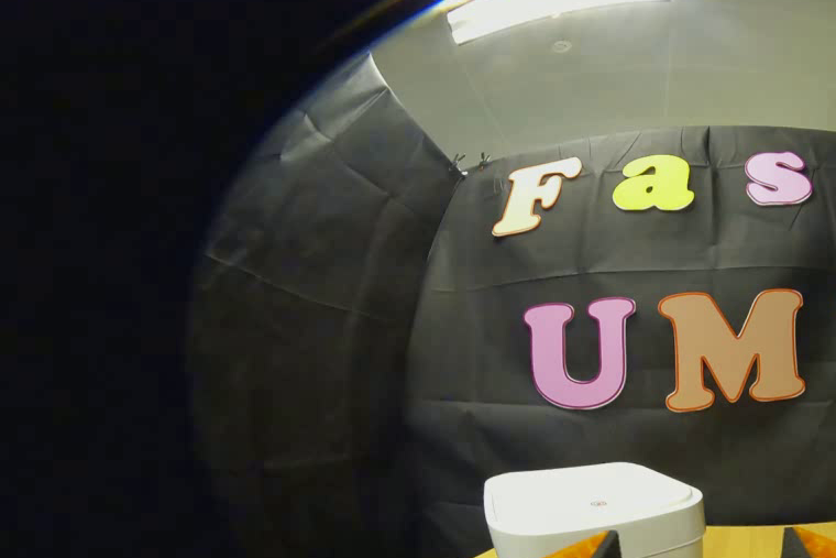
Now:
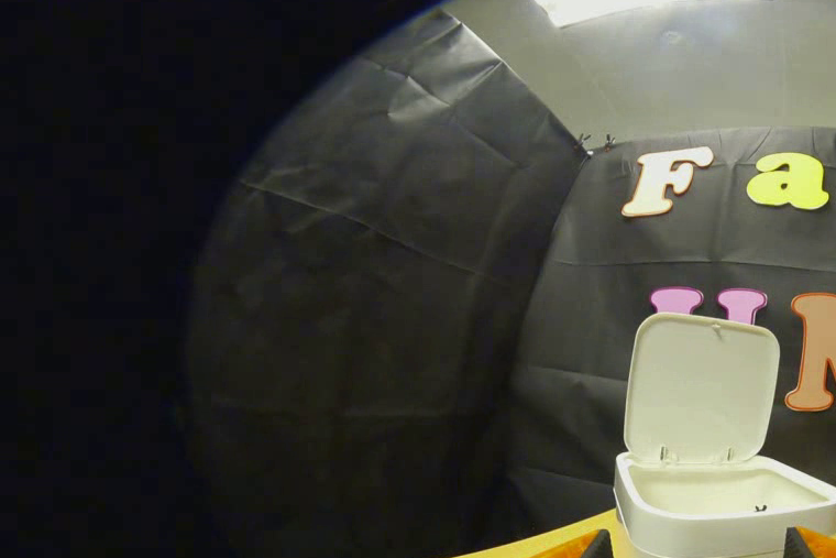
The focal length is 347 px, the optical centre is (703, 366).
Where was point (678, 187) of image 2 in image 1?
[546, 201]
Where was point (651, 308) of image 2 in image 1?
[525, 328]
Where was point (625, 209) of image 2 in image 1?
[495, 229]
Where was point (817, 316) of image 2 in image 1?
[686, 316]
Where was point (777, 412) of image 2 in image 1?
[661, 416]
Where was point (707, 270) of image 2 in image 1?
[576, 282]
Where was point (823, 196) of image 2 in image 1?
[688, 195]
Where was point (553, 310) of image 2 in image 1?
[435, 340]
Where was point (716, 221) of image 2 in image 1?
[582, 232]
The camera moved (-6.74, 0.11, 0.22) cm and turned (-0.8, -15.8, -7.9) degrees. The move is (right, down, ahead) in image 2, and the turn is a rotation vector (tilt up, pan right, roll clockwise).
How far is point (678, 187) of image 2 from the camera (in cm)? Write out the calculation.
Match in image 1: (546, 201)
Lens distortion: too large to triangulate
Depth by eye ≈ 91.4 cm
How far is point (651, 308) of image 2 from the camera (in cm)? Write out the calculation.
Match in image 1: (525, 328)
Lens distortion: too large to triangulate
Depth by eye ≈ 90.6 cm
